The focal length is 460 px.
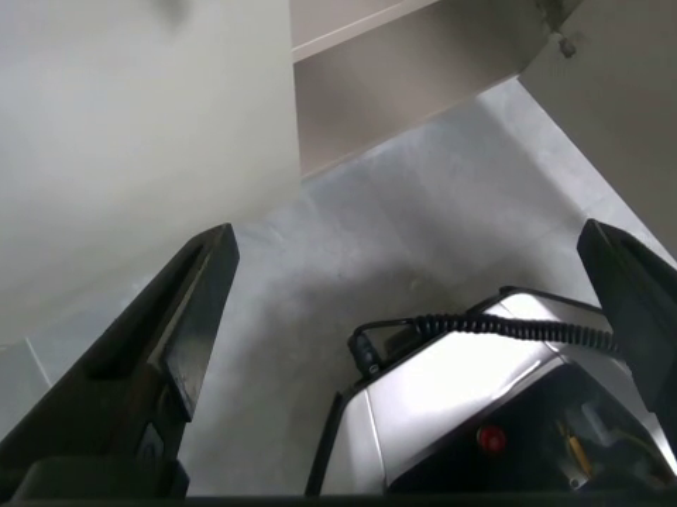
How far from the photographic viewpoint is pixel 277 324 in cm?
68.3

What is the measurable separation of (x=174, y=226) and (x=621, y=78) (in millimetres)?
505

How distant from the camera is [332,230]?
705 millimetres

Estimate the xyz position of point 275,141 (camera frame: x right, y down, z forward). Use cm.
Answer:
(-5.3, -9.6, 40.2)

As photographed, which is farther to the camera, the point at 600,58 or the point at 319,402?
the point at 319,402

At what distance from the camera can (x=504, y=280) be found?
717 millimetres

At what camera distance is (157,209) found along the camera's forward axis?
406 millimetres

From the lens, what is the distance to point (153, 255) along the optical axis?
0.527m

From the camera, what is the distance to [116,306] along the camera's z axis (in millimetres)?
673

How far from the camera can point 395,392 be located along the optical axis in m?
0.463

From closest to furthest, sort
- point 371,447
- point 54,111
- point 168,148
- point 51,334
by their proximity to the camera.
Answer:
point 54,111
point 168,148
point 371,447
point 51,334

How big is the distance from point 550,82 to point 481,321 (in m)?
0.333

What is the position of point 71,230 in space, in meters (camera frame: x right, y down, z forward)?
(-0.199, -0.017, 0.359)

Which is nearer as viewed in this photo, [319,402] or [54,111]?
[54,111]

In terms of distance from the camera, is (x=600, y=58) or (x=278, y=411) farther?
(x=278, y=411)

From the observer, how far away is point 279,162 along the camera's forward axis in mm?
455

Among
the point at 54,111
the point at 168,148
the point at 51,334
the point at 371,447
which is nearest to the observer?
the point at 54,111

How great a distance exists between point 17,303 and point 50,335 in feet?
0.804

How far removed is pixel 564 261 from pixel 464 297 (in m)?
0.187

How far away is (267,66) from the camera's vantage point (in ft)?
0.953

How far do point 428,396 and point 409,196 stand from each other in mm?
349

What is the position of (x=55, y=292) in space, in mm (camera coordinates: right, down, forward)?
(-274, 38, 467)

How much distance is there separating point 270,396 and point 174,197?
37.3 centimetres
